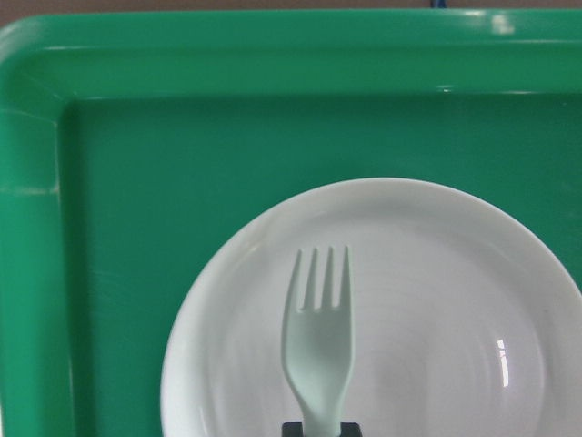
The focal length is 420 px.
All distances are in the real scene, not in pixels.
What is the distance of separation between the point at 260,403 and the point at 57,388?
0.300 ft

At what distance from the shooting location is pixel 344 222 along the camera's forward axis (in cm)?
18.7

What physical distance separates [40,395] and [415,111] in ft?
0.69

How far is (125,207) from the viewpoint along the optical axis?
18.9 centimetres

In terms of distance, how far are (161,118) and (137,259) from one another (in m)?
0.06

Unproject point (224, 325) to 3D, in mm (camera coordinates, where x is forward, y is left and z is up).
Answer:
(188, 30, -46)

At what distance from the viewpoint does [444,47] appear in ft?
0.54

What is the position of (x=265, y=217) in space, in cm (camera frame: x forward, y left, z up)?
(18.1, 1.1, 0.2)

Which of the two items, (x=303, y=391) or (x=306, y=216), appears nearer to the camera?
(x=303, y=391)

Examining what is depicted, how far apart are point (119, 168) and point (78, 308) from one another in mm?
65

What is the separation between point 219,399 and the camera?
0.623 ft

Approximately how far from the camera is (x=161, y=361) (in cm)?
19.2

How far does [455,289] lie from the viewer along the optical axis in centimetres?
19.1

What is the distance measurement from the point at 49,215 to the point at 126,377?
0.08 meters

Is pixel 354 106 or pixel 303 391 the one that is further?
pixel 354 106

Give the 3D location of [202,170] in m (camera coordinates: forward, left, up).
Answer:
(0.189, 0.040, 0.022)

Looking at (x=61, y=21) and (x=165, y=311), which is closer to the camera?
(x=61, y=21)

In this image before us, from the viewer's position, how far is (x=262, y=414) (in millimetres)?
191

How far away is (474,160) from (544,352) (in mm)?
92

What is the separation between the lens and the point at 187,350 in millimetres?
184

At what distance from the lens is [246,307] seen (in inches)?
7.45
